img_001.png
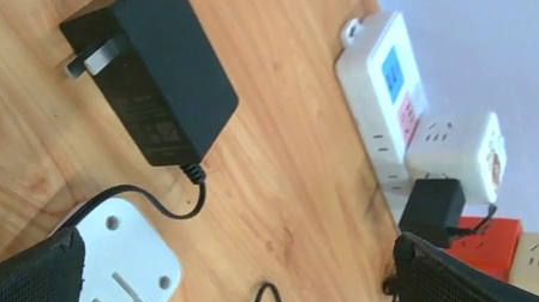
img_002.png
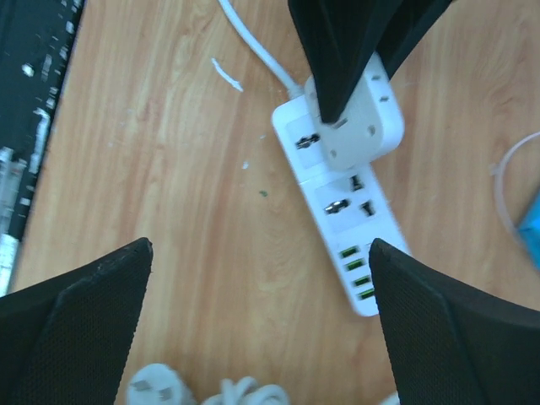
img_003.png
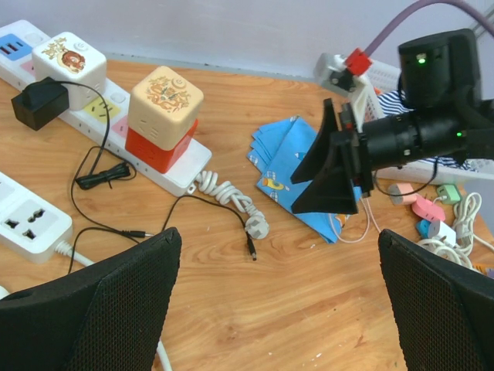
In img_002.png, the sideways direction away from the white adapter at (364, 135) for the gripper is left.
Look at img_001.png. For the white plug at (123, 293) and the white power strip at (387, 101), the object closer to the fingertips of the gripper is the white plug.
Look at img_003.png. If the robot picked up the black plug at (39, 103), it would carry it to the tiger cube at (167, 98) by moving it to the right in the frame.
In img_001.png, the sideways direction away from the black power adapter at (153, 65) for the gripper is right.
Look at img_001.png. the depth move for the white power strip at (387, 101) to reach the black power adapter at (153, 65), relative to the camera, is closer
